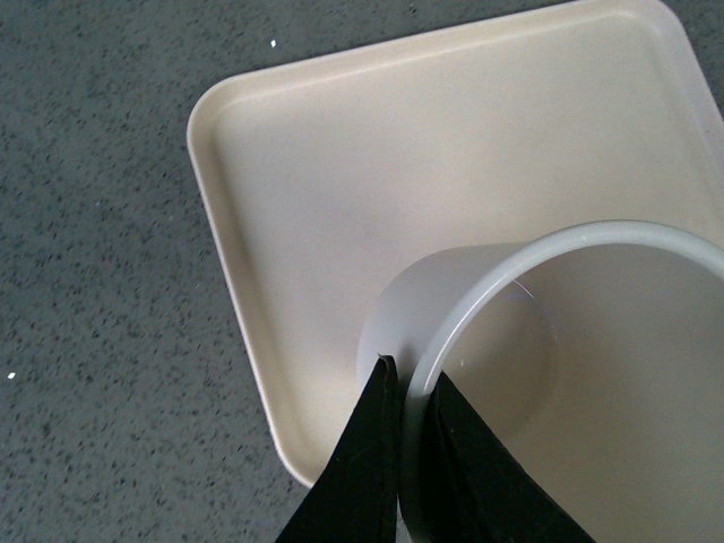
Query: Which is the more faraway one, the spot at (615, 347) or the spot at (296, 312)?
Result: The spot at (296, 312).
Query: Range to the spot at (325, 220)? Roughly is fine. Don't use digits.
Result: Twenty-four centimetres.
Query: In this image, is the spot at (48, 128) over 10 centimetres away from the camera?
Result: Yep.
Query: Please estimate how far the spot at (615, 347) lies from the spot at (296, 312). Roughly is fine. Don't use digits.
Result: Fourteen centimetres.
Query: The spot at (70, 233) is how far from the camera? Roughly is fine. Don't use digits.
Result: Twenty-two centimetres.
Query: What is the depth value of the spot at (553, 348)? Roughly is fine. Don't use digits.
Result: Seventeen centimetres.
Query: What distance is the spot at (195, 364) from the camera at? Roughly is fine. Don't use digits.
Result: Twenty-two centimetres.
